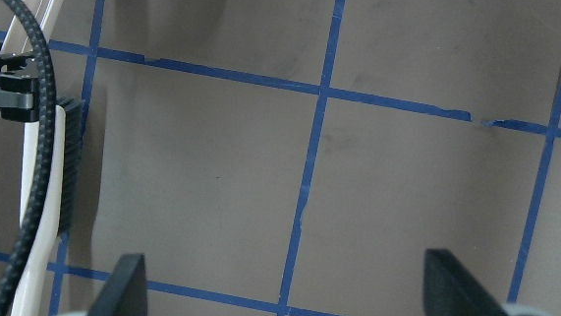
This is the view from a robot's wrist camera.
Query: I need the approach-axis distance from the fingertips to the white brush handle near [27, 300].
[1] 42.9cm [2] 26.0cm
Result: [2]
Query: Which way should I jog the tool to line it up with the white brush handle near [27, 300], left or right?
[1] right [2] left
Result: [2]
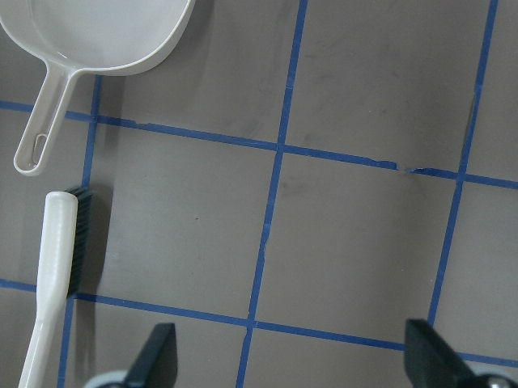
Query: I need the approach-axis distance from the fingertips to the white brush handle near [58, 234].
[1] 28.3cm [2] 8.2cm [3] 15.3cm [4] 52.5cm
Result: [1]
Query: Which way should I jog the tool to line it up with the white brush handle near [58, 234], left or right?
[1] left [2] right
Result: [1]
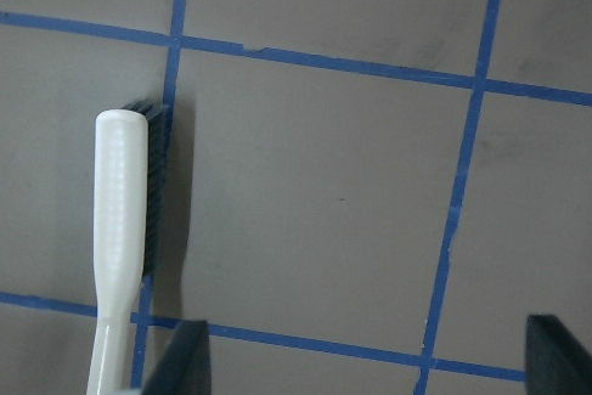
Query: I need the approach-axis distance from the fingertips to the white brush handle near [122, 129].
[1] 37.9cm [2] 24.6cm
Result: [2]
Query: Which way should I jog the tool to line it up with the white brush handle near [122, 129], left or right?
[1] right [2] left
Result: [2]
